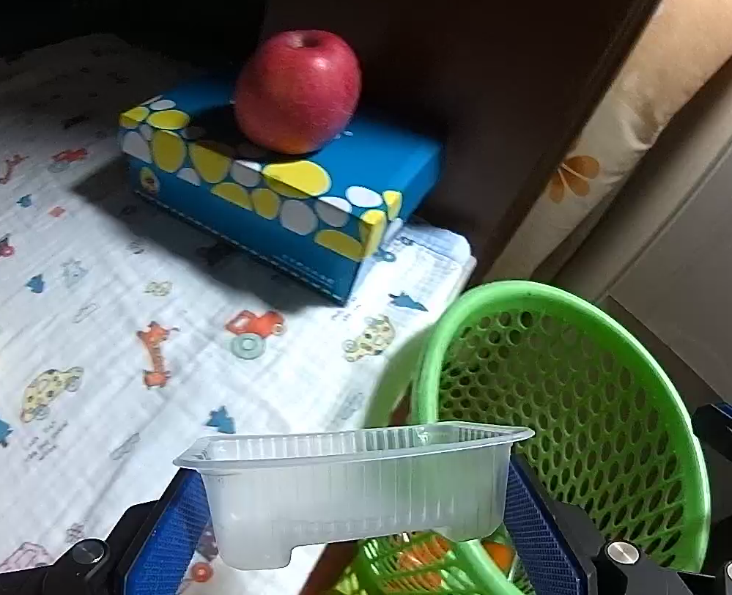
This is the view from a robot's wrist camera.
What's the z-distance of the blue tissue box at x=281, y=184 from the camera in centimetres? Format: JSON

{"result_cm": 27.3}

What's the z-distance of the flowered cushion at x=632, y=125 from the camera in centimetres? Format: JSON

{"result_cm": 52.9}

What's the z-distance of the spot at pixel x=467, y=135 from the camera in centimetres? Format: JSON

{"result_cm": 36.6}

What's the z-distance of the patterned tablecloth at x=97, y=323 from the camera in centimetres? Format: JSON

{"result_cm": 26.5}

What's the z-distance of the red apple at x=299, y=92 from the camera in centimetres? Format: JSON

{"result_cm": 25.2}

What's the z-distance of the spot at pixel x=395, y=401 from the camera in centimetres? Format: JSON

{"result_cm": 28.1}

